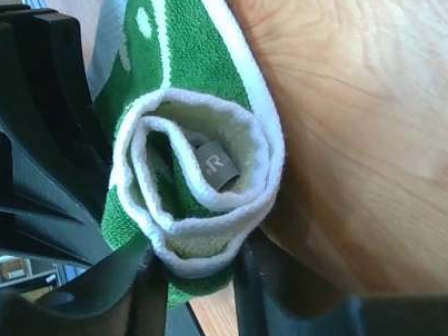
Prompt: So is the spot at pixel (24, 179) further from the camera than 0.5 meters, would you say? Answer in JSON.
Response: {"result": false}

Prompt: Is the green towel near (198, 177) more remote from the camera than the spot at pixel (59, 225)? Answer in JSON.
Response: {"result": false}

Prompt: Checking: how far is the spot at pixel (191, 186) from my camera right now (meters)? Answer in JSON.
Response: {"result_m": 0.116}

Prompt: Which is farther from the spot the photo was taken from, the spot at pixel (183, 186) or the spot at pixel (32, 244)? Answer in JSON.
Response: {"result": "spot at pixel (32, 244)"}

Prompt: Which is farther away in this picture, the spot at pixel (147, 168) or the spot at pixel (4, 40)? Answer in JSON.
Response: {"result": "spot at pixel (4, 40)"}

